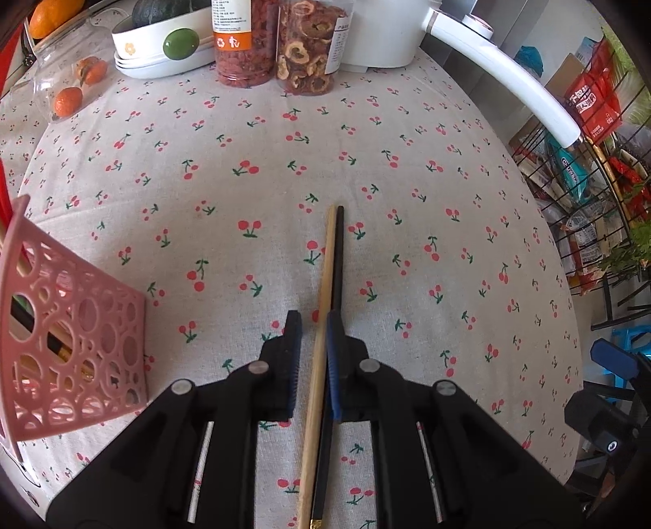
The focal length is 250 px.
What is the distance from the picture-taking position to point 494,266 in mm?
159

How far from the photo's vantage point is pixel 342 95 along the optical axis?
0.648ft

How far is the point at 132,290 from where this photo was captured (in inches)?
4.19

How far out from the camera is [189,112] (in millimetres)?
167

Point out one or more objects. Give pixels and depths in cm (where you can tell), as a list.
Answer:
- wooden chopstick (326, 285): 13.6 cm
- cherry-print tablecloth (407, 183): 17.2 cm
- bowl (163, 45)
- pink perforated utensil basket (81, 346)
- long handle (501, 77)
- black chopstick (339, 261): 14.2 cm

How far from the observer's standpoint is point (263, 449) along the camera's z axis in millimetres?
101

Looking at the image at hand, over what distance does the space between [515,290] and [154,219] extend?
272mm

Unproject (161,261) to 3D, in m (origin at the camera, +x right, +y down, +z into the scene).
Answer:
(-0.090, 0.003, 0.127)

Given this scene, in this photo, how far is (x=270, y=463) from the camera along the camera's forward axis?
9.8 cm

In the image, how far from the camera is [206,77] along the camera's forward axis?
18.6 cm

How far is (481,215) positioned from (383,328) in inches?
5.24

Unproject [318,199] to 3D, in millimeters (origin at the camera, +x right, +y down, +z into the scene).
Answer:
(3, -36, 156)

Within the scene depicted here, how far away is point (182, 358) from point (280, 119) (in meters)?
0.179

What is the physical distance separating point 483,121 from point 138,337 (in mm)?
399

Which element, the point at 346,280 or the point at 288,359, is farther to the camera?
the point at 346,280

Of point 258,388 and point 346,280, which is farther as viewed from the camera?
point 346,280

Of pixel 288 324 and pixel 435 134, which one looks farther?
pixel 435 134

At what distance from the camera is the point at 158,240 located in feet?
0.428
